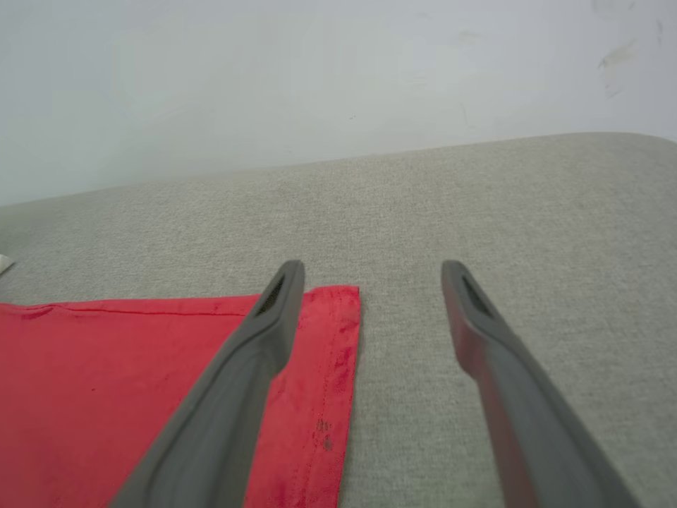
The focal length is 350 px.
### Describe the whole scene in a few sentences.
Two dark grey gripper fingers reach in from the bottom of the view over a surface covered in grey woven fabric. A piece of red cloth with stitched edges lies on the left, partly out of frame, and a small pale object just shows at the left edge. Behind the surface is a plain whitish wall with a few scuff marks at the upper right.

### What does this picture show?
It shows a red stitched cloth lying on a grey fabric surface in front of a pale wall, with two dark gripper fingers in the foreground.

### Given point (x=345, y=141) and point (x=424, y=442), return the one closer to the camera.
That would be point (x=424, y=442).

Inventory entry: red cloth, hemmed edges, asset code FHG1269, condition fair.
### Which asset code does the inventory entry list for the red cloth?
The listed asset code is FHG1269.

